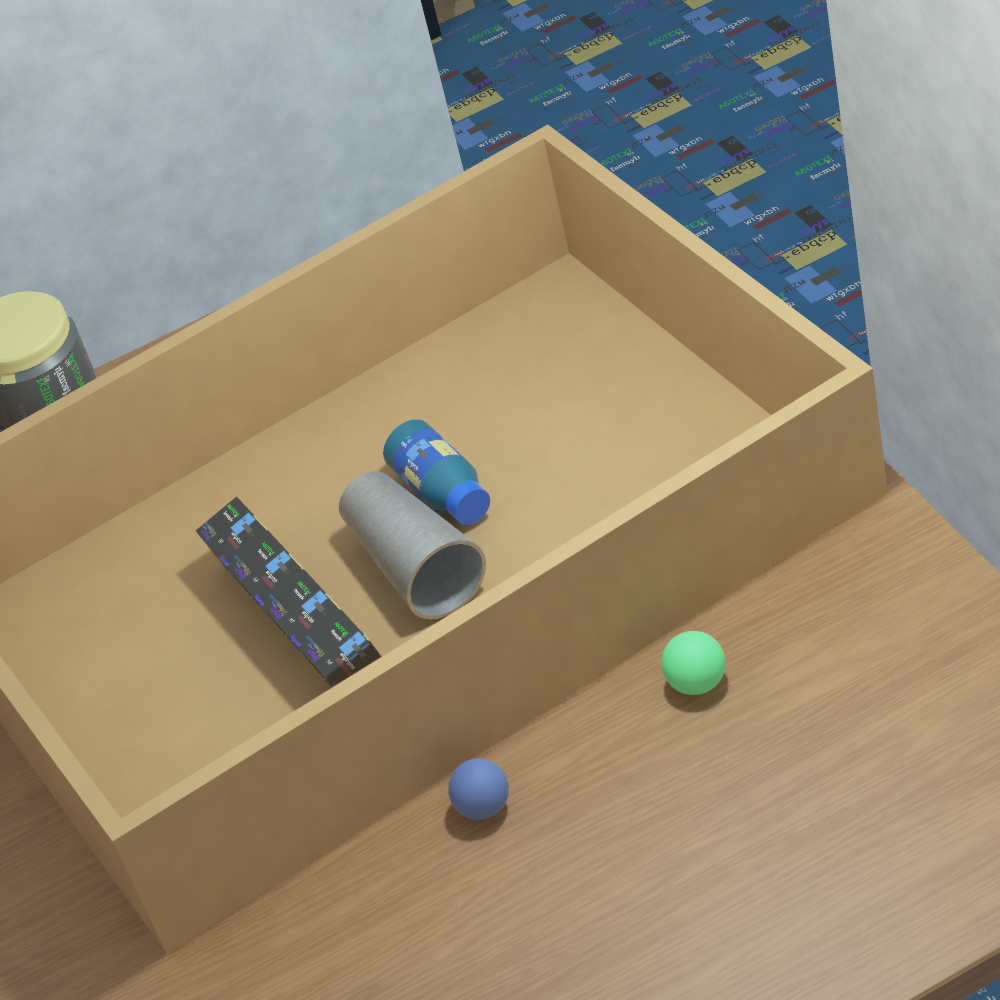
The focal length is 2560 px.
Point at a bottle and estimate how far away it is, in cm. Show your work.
Location: (436, 471)
Edges: (417, 494), (458, 452)
Size in pixels = √((458 − 417)² + (494 − 452)²) = 59 px
Actual size ≈ 4.3 cm
Distance = focal length × actual size / size in pixels = 2560 × 4.3 / 59 = 186.6 cm
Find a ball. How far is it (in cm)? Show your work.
Location: (478, 789)
Edges: (448, 789), (508, 789)
Size in pixels = 508 − 448 = 60 px
Actual size ≈ 3.9 cm
Distance = focal length × actual size / size in pixels = 2560 × 3.9 / 60 = 166.4 cm
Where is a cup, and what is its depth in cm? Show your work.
Location: (413, 545)
Edges: (381, 570), (437, 514)
Size in pixels = √((437 − 381)² + (570 − 514)²) = 79 px
Actual size ≈ 5.6 cm
Distance = focal length × actual size / size in pixels = 2560 × 5.6 / 79 = 181.5 cm
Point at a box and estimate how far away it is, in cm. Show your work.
Location: (287, 594)
Edges: (266, 613), (309, 575)
Size in pixels = √((309 − 266)² + (613 − 575)²) = 57 px
Actual size ≈ 4.0 cm
Distance = focal length × actual size / size in pixels = 2560 × 4.0 / 57 = 179.6 cm
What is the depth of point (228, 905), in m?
1.667
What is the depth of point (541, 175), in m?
2.019
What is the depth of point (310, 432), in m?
1.986
